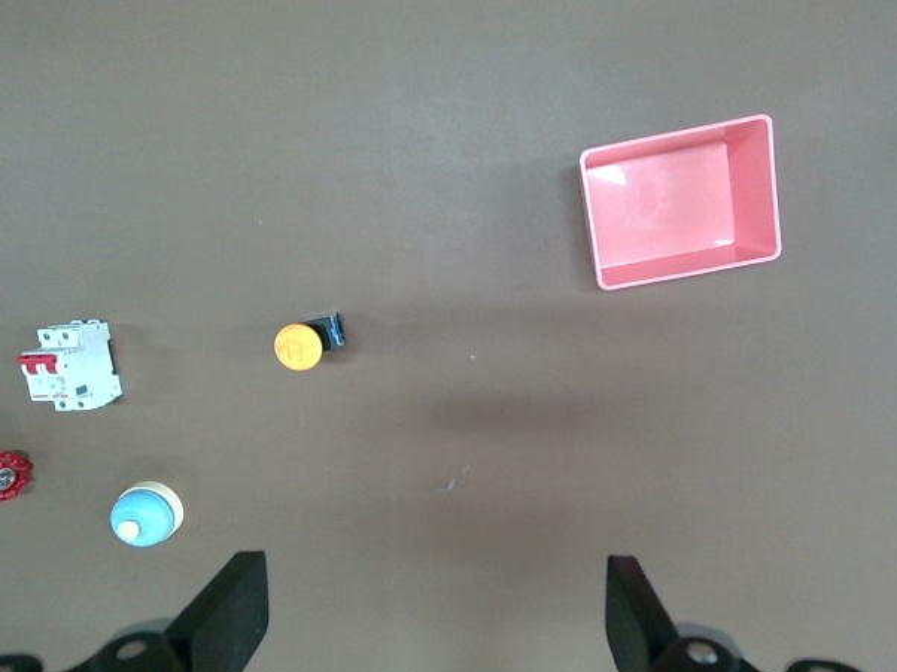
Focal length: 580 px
Which image direction, right or left, takes a centred tool away from the pink box at pixel (680, 201)?

left

Suppose the robot wants the pink box at pixel (680, 201) dead centre in its view. Should it rotate the camera right or left?

right

